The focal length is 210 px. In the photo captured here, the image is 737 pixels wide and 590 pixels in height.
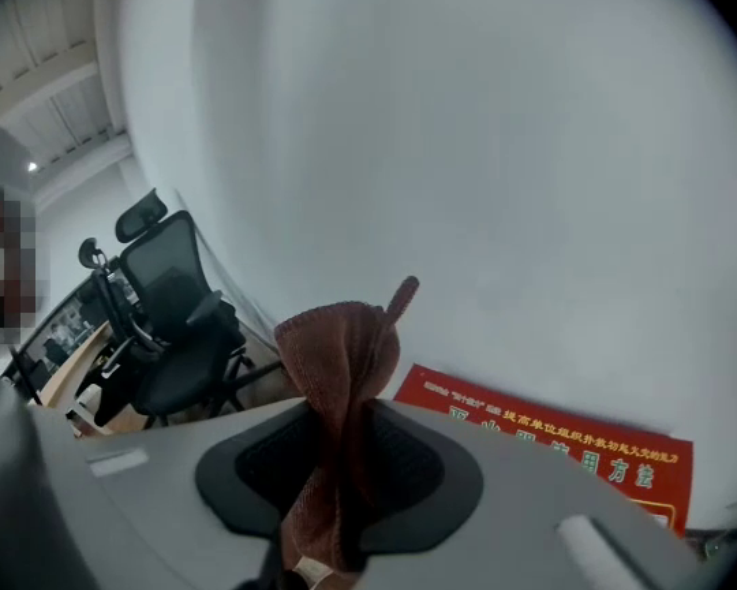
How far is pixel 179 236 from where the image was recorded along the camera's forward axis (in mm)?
632

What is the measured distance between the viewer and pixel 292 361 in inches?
3.57

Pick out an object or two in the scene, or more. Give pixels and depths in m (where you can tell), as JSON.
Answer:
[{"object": "cloth", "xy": [340, 370], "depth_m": 0.092}, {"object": "black office chair", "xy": [176, 329], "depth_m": 0.682}, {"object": "box", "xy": [552, 443]}]

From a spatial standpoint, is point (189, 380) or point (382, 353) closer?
point (382, 353)

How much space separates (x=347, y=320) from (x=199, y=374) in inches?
28.53

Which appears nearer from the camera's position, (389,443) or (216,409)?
(389,443)

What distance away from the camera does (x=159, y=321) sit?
645mm

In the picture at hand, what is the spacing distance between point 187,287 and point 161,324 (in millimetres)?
227

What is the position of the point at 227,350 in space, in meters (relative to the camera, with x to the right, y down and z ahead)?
(-0.500, 0.195, 0.620)

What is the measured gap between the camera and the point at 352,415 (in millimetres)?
91

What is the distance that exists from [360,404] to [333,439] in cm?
2.2

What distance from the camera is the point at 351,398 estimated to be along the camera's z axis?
0.306ft

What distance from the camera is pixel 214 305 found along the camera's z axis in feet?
1.802

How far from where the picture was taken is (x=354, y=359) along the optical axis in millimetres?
96

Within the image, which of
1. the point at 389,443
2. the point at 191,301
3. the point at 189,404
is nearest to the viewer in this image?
the point at 389,443

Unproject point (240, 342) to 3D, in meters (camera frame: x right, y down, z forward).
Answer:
(-0.490, 0.180, 0.694)

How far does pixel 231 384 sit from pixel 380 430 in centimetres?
97.4

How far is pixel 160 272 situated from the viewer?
624 mm
